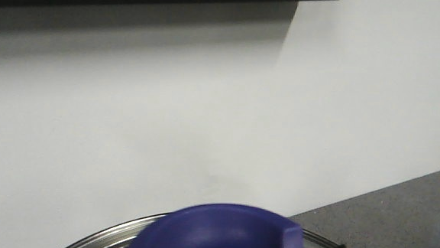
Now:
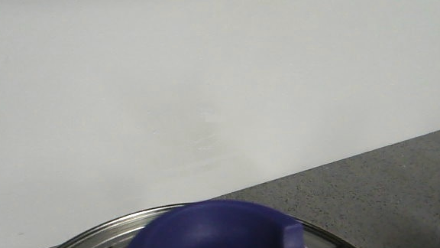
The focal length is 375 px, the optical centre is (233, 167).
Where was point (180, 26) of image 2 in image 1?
[191, 100]
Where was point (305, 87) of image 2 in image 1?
[294, 145]
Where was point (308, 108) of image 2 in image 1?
[297, 161]
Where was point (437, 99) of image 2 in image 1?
[410, 152]
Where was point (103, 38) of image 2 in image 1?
[130, 111]
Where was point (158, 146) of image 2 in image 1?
[169, 195]
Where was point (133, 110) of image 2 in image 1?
[150, 166]
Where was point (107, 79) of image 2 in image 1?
[131, 143]
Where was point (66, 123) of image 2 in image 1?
[96, 178]
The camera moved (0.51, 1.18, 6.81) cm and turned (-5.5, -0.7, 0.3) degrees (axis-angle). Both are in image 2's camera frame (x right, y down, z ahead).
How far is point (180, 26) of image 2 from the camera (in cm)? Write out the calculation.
In image 1: (191, 100)
Lens distortion: small
With the camera's turn undone = (191, 100) rotated by (5.5, 0.7, -0.3) degrees = (194, 62)
Parallax in y = 62 - 26 = 36 px
Pixels from centre = 62 - 167 = -105 px
Depth = (focal length * move down - pixels from centre * move ahead) / parallax = (375 * 1.18 - (-105) * 6.81) / 36 = (442.5 - (-715.05)) / 36 = 1157.55 / 36 = 32.2 cm
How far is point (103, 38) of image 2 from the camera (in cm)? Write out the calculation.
In image 1: (130, 111)
Lens distortion: small
With the camera's turn undone = (130, 111) rotated by (5.5, 0.7, -0.3) degrees = (133, 74)
Parallax in y = 74 - 38 = 36 px
Pixels from centre = 74 - 167 = -93 px
Depth = (focal length * move down - pixels from centre * move ahead) / parallax = (375 * 1.18 - (-93) * 6.81) / 36 = (442.5 - (-633.33)) / 36 = 1075.83 / 36 = 29.9 cm
